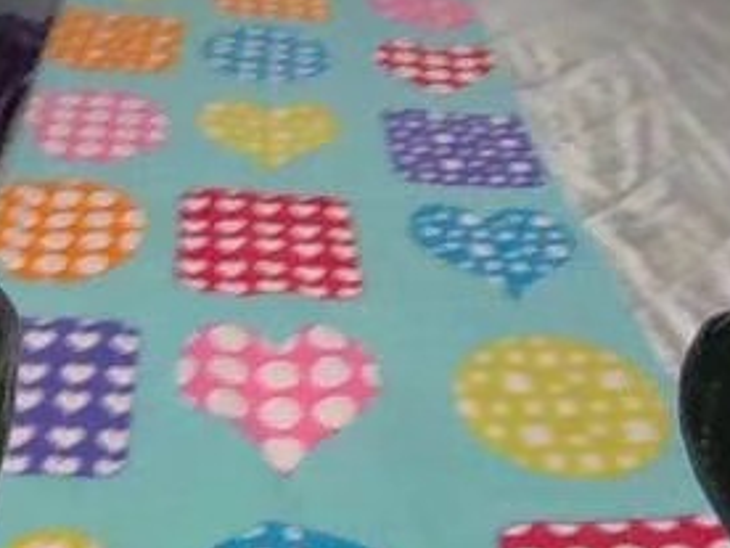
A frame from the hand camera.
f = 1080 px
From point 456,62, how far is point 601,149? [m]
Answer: About 0.192m.
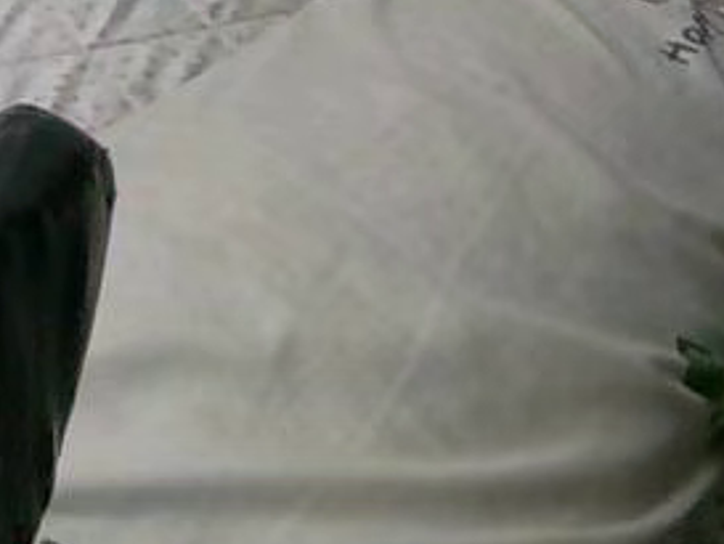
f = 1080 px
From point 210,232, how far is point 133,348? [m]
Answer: About 0.060m.
